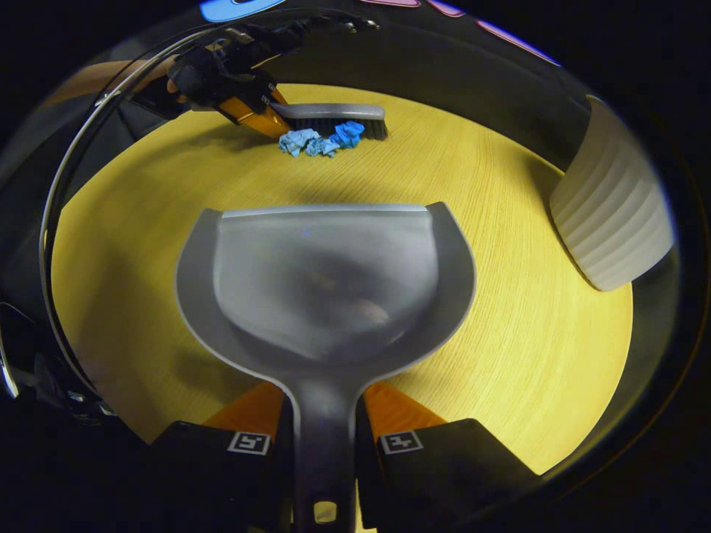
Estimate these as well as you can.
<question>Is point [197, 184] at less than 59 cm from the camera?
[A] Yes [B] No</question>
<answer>A</answer>
